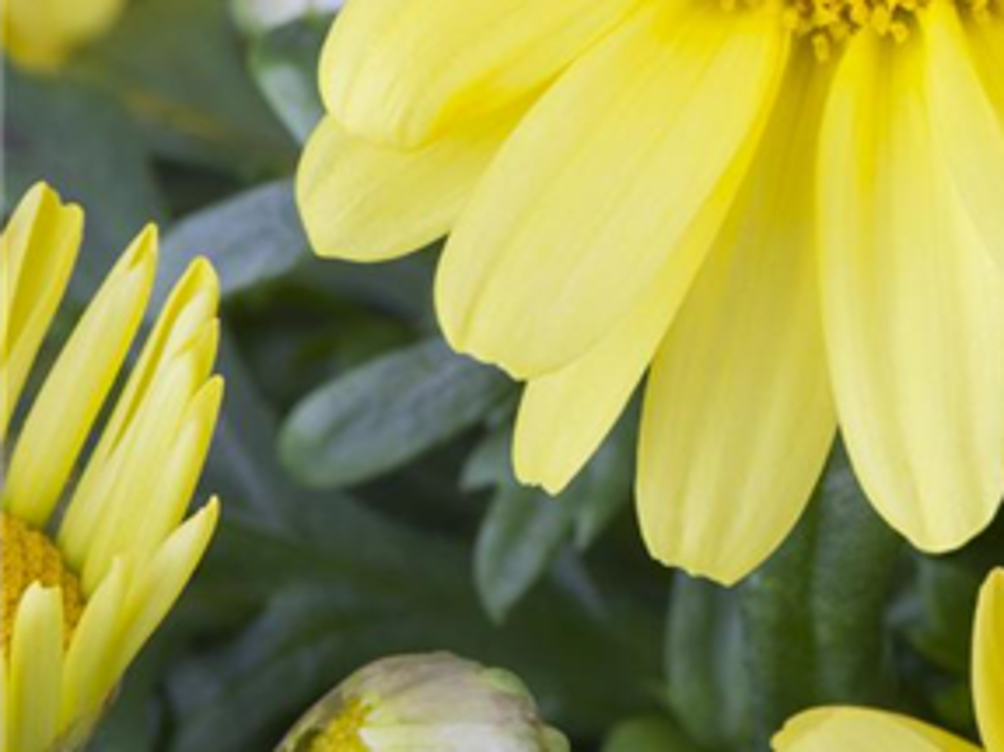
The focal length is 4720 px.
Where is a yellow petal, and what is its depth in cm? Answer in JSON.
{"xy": [911, 306], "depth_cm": 16.5}
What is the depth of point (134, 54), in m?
0.224
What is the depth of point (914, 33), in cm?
17.4
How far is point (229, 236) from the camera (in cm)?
19.5
